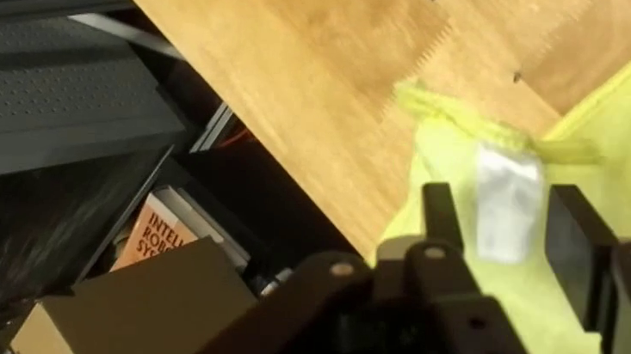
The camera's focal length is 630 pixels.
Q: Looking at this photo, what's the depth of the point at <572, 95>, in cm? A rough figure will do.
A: ~31 centimeters
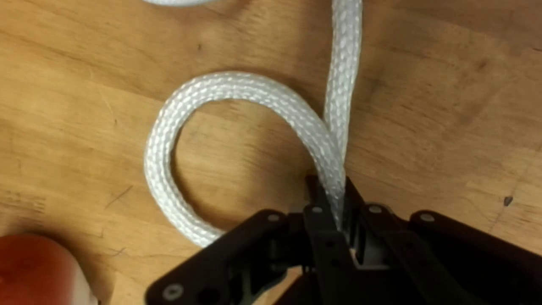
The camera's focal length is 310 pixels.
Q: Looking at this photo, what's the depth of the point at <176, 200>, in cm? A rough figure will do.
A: ~18 centimeters
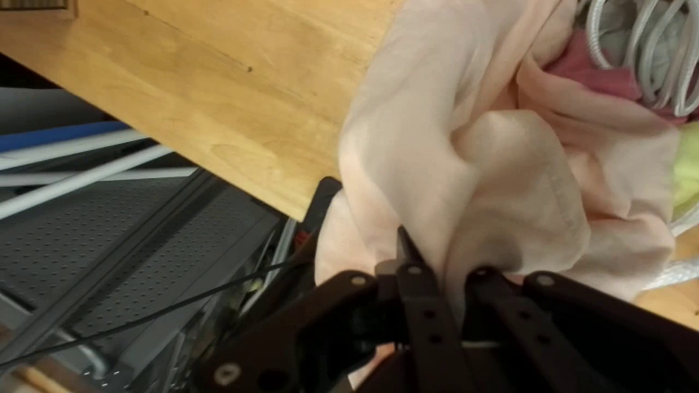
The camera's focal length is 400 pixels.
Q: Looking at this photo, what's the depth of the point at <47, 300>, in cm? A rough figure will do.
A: ~78 centimeters
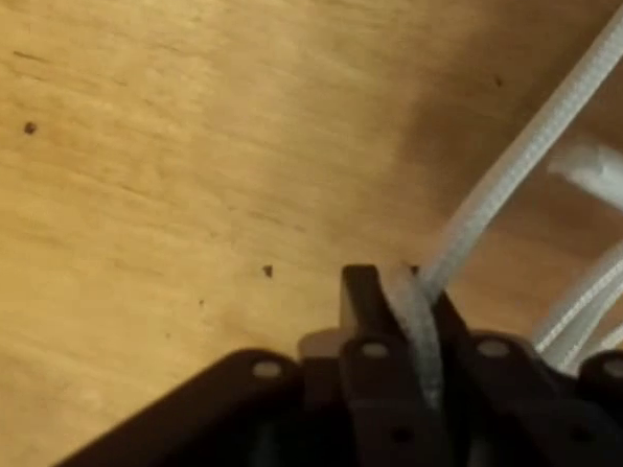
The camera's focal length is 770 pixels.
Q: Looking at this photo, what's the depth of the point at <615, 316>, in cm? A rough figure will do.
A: ~25 centimeters
